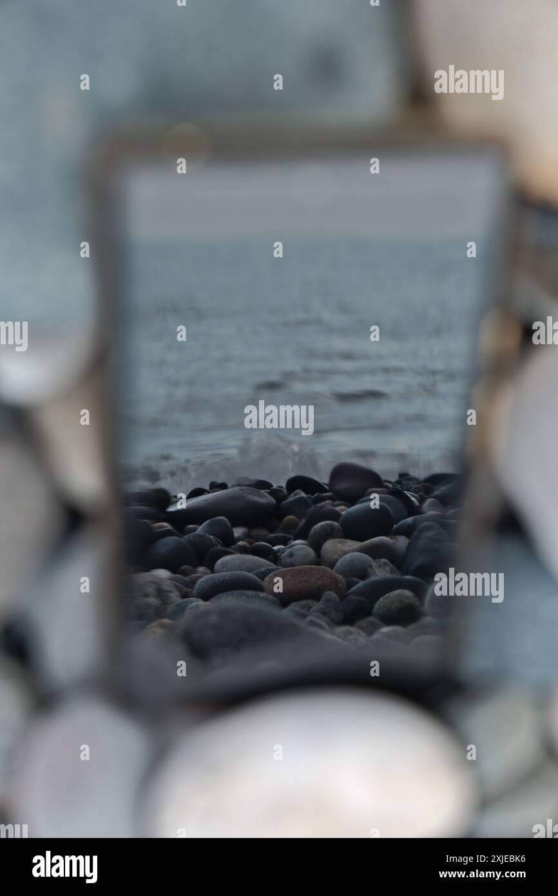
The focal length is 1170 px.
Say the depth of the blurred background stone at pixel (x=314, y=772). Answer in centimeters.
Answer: 22.0
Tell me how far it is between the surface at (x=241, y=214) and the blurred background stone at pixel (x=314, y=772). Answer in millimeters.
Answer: 104
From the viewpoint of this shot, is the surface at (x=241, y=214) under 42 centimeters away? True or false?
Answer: true
